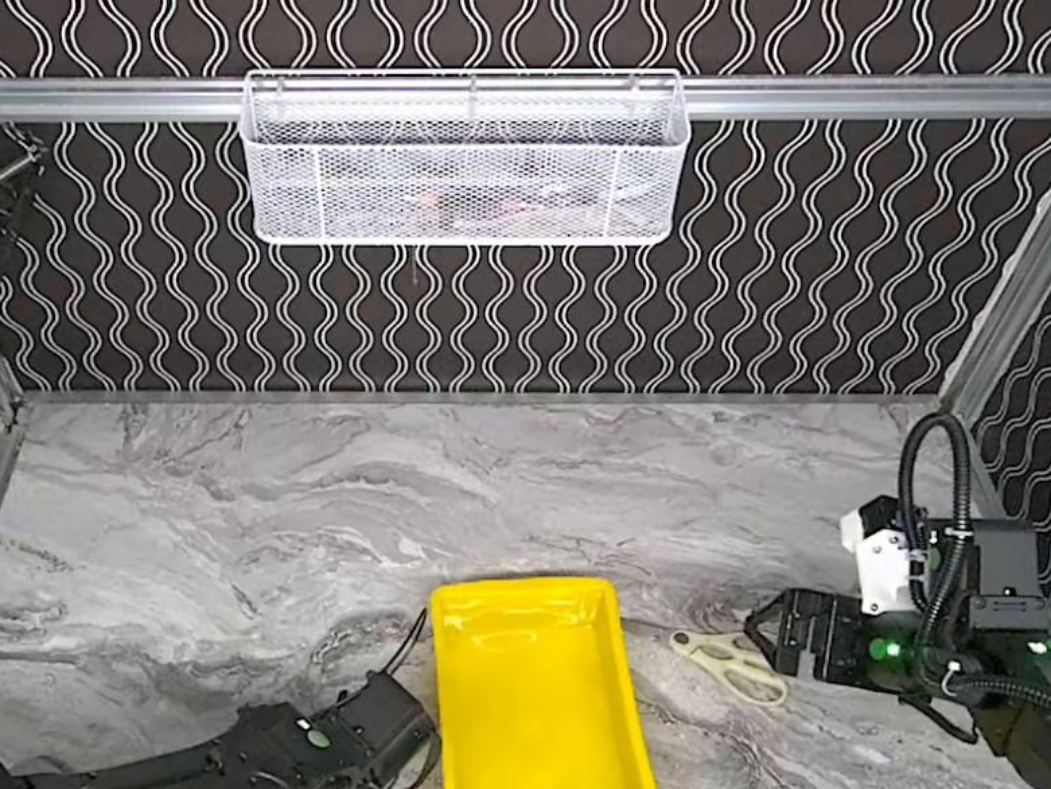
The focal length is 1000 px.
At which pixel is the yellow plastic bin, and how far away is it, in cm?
(542, 727), 94.0 cm
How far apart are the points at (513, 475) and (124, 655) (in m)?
0.468
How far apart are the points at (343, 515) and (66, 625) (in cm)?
31.3
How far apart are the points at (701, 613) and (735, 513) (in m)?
0.146
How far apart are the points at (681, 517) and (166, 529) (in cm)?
57.2
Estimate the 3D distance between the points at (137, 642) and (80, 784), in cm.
53.0
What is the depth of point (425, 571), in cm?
107.7
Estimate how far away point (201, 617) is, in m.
1.034
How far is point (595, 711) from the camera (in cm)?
97.5
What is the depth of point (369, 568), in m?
1.072
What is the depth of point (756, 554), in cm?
108.8
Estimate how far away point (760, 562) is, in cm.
108.1
